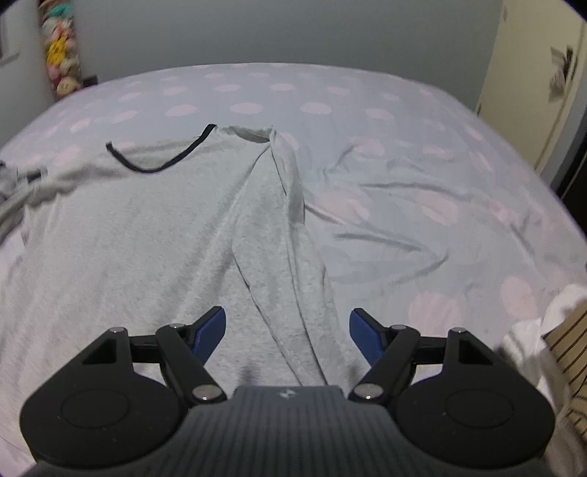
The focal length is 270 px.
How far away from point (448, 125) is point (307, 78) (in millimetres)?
384

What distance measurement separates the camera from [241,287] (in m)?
0.246

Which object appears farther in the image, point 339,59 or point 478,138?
point 339,59

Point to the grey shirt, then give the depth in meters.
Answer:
[154,235], 0.268 meters

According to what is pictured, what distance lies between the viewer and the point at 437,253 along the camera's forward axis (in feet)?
0.936

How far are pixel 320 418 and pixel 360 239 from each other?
0.257m

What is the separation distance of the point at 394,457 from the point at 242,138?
1.311 ft

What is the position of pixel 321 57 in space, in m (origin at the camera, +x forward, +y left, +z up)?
(1.217, -0.151, 1.042)

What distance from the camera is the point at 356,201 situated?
323mm

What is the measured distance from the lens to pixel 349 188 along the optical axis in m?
0.330

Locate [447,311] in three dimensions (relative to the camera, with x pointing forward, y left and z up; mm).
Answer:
(245, -157, -62)

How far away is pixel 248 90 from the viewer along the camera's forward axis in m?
0.527

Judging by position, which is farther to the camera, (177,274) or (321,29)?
(321,29)

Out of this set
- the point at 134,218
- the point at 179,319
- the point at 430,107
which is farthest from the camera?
the point at 430,107

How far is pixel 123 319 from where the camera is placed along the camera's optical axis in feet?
0.672

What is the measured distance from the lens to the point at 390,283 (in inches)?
10.31

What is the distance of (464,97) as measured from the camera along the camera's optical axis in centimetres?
130.1

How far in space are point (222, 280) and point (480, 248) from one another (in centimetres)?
30.8
